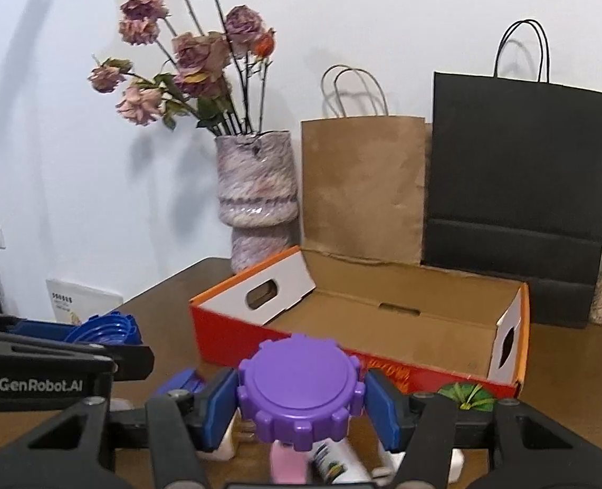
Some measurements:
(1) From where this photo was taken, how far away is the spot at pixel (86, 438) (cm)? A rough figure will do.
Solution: Approximately 6 cm.
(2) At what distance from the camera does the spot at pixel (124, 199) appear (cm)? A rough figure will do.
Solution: Approximately 87 cm.
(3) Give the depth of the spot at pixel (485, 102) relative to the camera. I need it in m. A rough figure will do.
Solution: Approximately 0.44 m.
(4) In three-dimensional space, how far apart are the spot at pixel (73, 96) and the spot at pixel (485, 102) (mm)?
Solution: Approximately 957 mm.
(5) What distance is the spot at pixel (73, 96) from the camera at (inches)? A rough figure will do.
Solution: Approximately 34 in.
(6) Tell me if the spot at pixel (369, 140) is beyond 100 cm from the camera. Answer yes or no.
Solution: No.
